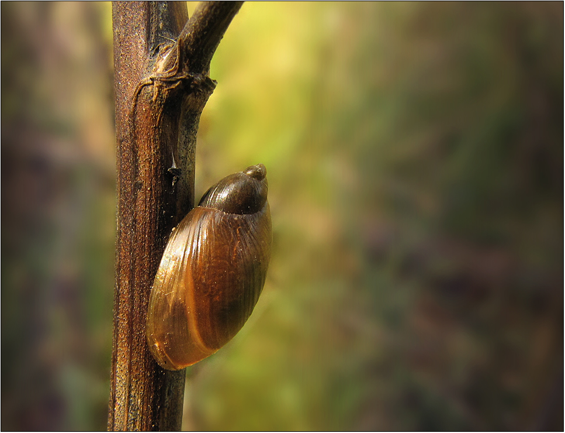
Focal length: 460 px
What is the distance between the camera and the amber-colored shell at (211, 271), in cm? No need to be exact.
3 centimeters
